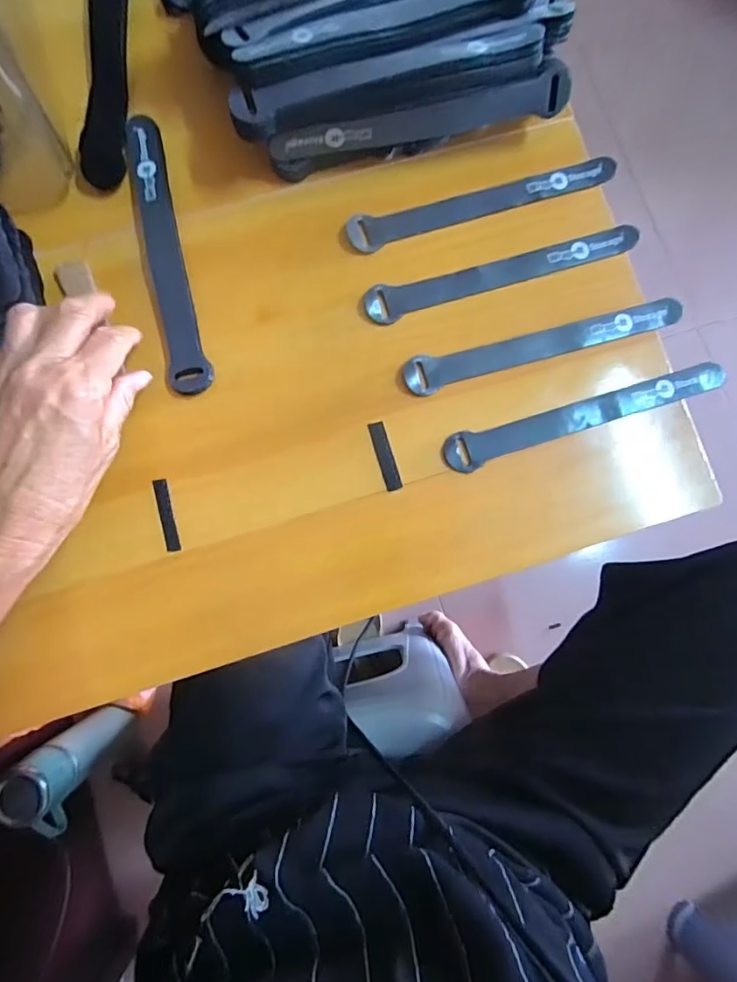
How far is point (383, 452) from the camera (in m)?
0.328
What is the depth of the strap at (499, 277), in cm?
34.7
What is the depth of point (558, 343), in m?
0.337
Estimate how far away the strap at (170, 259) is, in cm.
33.8
